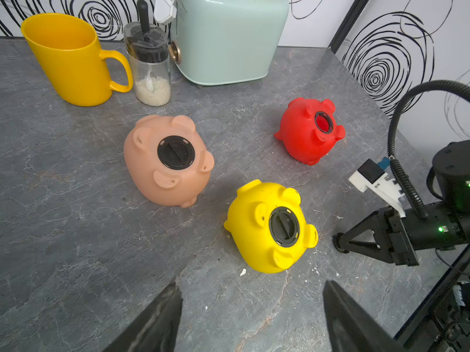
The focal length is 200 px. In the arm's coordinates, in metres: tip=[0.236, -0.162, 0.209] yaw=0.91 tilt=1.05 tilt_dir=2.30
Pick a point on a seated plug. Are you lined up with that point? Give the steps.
Seated plug: at (283, 227)
Where the gripper would land if lowered vertically: (204, 300)
Error right in the image ~ 0.078 m
Error up in the image ~ 0.072 m
Image right, in the arm's axes = (cos(yaw), sin(yaw)) = (cos(0.91), sin(0.91)) = (0.614, 0.790)
Image up, in the arm's axes = (-sin(yaw), cos(yaw)) = (-0.790, 0.614)
Move = error right * image right + error up * image up = 0.078 * (0.614, 0.790) + 0.072 * (-0.790, 0.614) = (-0.009, 0.106) m
New position = tip + move = (0.236, -0.162) + (-0.009, 0.106) = (0.227, -0.056) m
Length of the move = sqrt((-0.009)**2 + 0.106**2) = 0.106 m
Lined up (within 0.02 m)? 0.106 >= 0.02, so no
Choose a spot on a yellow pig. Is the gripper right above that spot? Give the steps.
Yellow pig: at (246, 234)
Where the gripper would land if lowered vertically: (204, 300)
Error right in the image ~ 0.032 m
Error up in the image ~ 0.063 m
Image right, in the arm's axes = (cos(yaw), sin(yaw)) = (cos(0.91), sin(0.91)) = (0.614, 0.790)
Image up, in the arm's axes = (-sin(yaw), cos(yaw)) = (-0.790, 0.614)
Move = error right * image right + error up * image up = 0.032 * (0.614, 0.790) + 0.063 * (-0.790, 0.614) = (-0.030, 0.064) m
New position = tip + move = (0.236, -0.162) + (-0.030, 0.064) = (0.206, -0.098) m
Length of the move = sqrt((-0.030)**2 + 0.064**2) = 0.071 m
Lined up (within 0.02 m)? 0.071 >= 0.02, so no
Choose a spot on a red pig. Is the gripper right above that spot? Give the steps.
Red pig: at (300, 137)
Where the gripper would land if lowered vertically: (204, 300)
Error right in the image ~ 0.136 m
Error up in the image ~ 0.242 m
Image right, in the arm's axes = (cos(yaw), sin(yaw)) = (cos(0.91), sin(0.91)) = (0.614, 0.790)
Image up, in the arm's axes = (-sin(yaw), cos(yaw)) = (-0.790, 0.614)
Move = error right * image right + error up * image up = 0.136 * (0.614, 0.790) + 0.242 * (-0.790, 0.614) = (-0.108, 0.256) m
New position = tip + move = (0.236, -0.162) + (-0.108, 0.256) = (0.128, 0.094) m
Length of the move = sqrt((-0.108)**2 + 0.256**2) = 0.278 m
Lined up (within 0.02 m)? 0.278 >= 0.02, so no
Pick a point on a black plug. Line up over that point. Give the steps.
Black plug: at (175, 152)
Where the gripper would land if lowered vertically: (204, 300)
Error right in the image ~ -0.064 m
Error up in the image ~ 0.147 m
Image right, in the arm's axes = (cos(yaw), sin(yaw)) = (cos(0.91), sin(0.91)) = (0.614, 0.790)
Image up, in the arm's axes = (-sin(yaw), cos(yaw)) = (-0.790, 0.614)
Move = error right * image right + error up * image up = -0.064 * (0.614, 0.790) + 0.147 * (-0.790, 0.614) = (-0.155, 0.040) m
New position = tip + move = (0.236, -0.162) + (-0.155, 0.040) = (0.081, -0.122) m
Length of the move = sqrt((-0.155)**2 + 0.040**2) = 0.160 m
Already lined up (within 0.02 m)? 0.160 >= 0.02, so no
